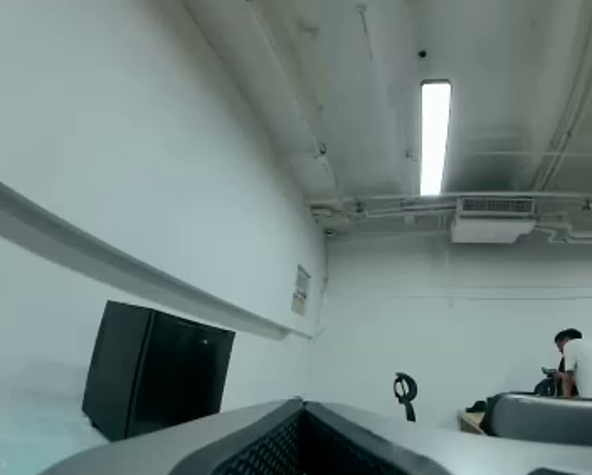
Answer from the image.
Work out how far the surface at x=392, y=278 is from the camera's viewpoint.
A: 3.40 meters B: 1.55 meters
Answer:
A
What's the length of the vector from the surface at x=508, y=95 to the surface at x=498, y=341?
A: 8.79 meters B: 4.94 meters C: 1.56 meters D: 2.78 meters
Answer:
D
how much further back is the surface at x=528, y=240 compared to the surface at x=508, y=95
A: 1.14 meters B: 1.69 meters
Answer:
A
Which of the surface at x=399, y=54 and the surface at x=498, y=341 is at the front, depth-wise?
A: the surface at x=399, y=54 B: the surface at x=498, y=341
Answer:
A
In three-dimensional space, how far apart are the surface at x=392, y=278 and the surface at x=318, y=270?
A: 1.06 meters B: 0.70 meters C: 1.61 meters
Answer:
A
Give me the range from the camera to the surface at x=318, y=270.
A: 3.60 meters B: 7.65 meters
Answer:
A
